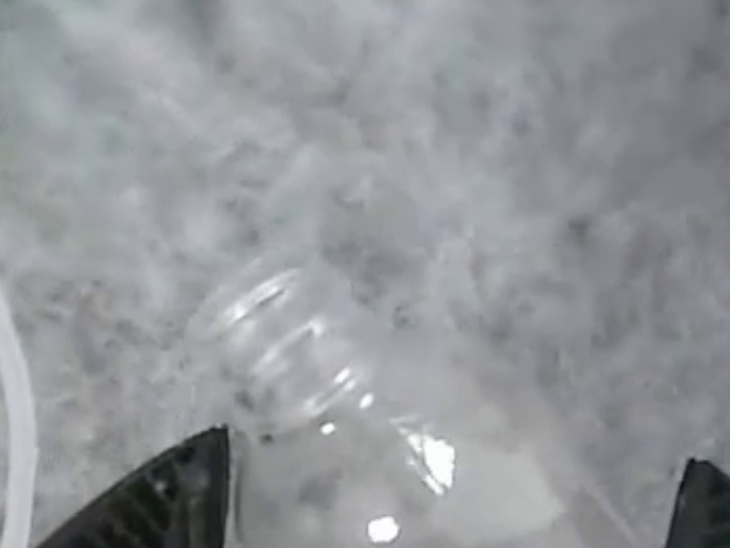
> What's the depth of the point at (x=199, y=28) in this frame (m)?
0.119 meters
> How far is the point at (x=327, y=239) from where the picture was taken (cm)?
13.0 centimeters
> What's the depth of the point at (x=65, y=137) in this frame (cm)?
12.1 centimeters
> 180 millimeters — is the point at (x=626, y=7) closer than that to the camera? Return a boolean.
true
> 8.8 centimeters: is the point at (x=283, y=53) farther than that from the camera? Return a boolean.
true
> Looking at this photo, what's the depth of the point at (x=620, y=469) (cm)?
14.8 centimeters
